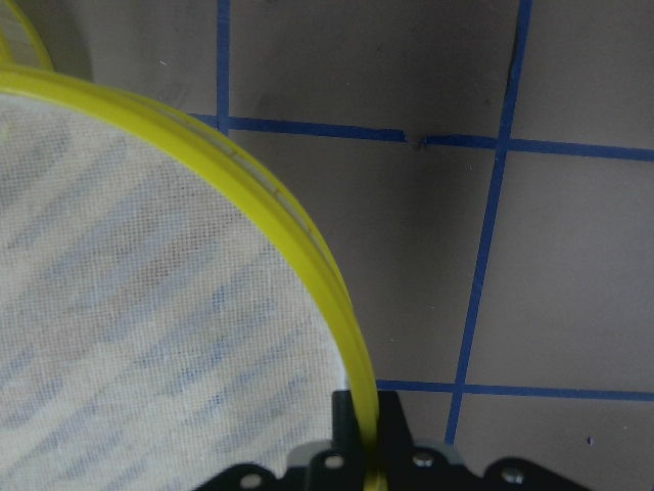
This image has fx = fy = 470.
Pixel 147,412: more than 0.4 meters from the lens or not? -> No
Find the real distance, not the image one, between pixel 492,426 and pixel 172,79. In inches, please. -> 17.5 inches
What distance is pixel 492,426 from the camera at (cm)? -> 48.1 centimeters
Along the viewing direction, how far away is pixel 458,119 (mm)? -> 394 millimeters
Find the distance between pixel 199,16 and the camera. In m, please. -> 0.367 meters
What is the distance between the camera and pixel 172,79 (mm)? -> 379 millimeters
